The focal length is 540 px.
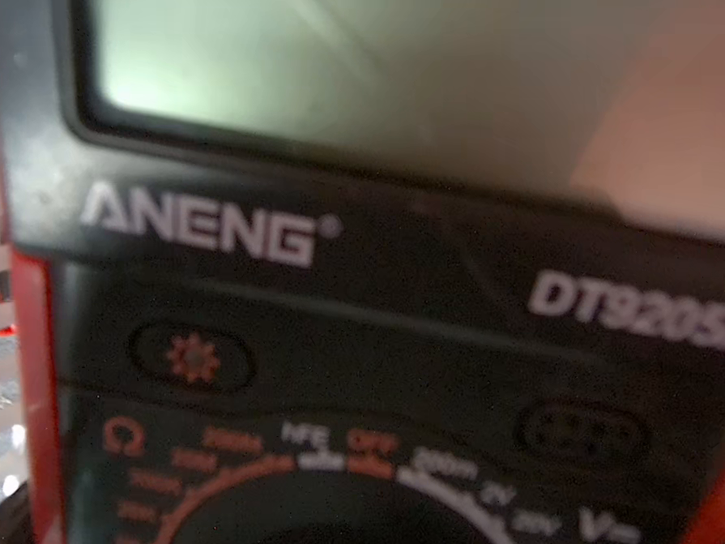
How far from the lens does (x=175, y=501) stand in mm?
72

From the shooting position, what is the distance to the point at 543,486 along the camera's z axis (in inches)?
2.66

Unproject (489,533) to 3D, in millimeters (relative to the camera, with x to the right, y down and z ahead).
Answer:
(15, 29, 71)

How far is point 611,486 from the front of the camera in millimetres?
67

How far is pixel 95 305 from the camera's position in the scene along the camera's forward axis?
6.0 cm

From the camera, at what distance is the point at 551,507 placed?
69mm

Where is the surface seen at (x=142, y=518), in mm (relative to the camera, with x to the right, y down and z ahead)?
(-29, 29, 73)

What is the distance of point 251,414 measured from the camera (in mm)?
65

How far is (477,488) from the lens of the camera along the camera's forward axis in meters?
0.068

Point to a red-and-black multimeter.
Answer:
(401, 313)

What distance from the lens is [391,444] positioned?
0.217ft
